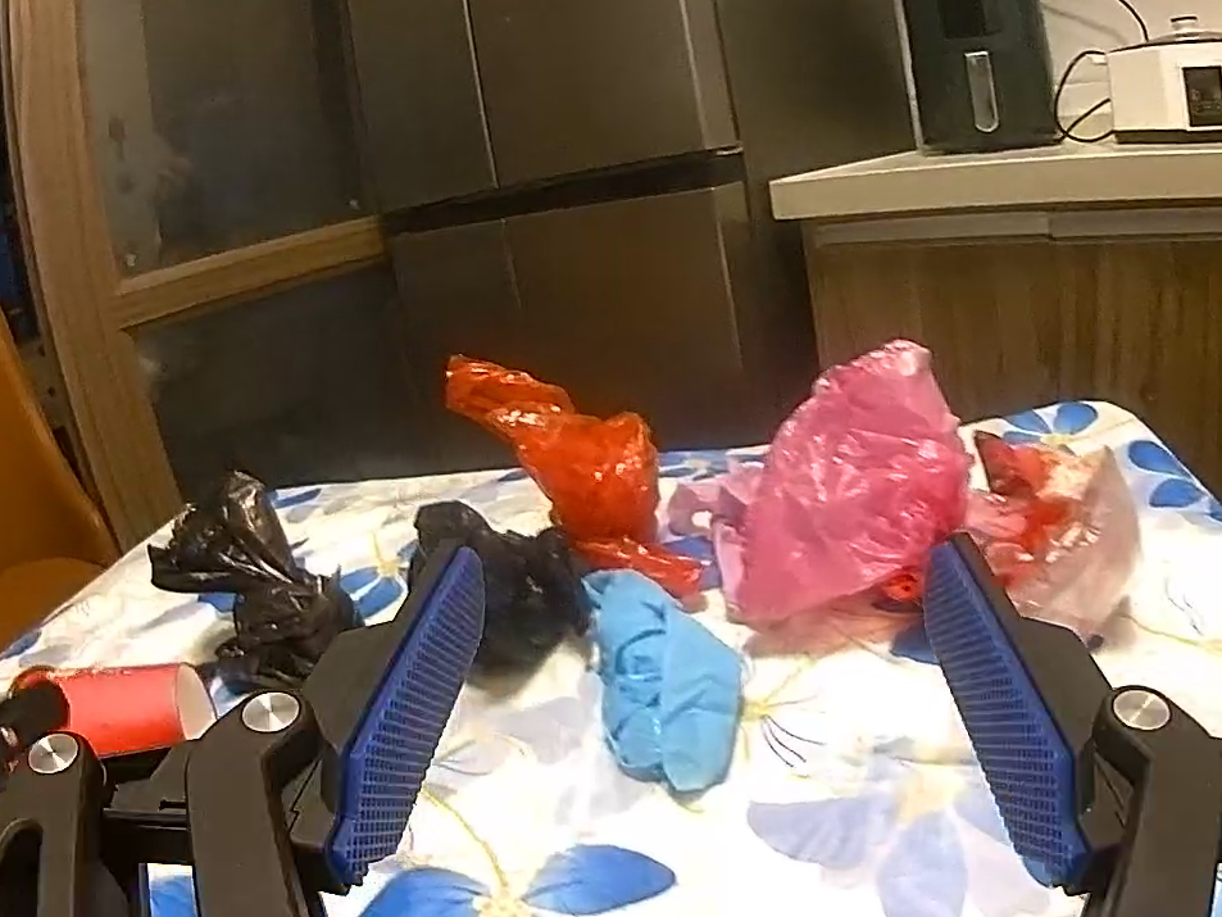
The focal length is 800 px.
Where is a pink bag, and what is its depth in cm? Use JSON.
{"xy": [853, 508], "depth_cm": 30.3}
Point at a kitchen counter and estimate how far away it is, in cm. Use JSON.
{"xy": [1218, 175], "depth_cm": 67.7}
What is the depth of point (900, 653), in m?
0.29
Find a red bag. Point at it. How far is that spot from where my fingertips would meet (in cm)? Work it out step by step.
Where the fingertips would meet: at (704, 576), depth ≈ 12.9 cm
Red bag: at (577, 463), depth ≈ 36.3 cm
Forward = object depth - fingertip depth = 36.3 - 12.9 = 23.4 cm
Right of the fingertips ≈ -5.7 cm
Down from the fingertips ≈ 1.2 cm
Straight-line distance = √(forward² + right² + down²) = √(23.4² + (-5.7)² + 1.2²) = 24.1 cm
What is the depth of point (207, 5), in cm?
106.9
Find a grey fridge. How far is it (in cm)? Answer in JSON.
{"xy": [603, 33], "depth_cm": 90.8}
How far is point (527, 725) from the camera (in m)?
0.28
